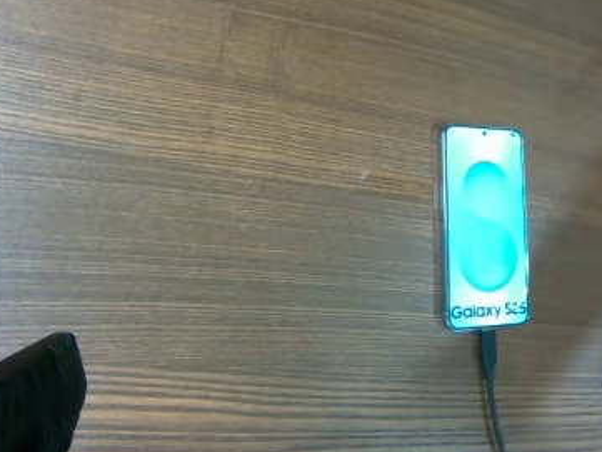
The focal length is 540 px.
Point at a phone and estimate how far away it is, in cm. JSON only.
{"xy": [484, 150], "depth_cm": 39.8}
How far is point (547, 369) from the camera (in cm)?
40.9
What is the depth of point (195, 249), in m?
0.322
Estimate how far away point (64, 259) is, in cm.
29.5
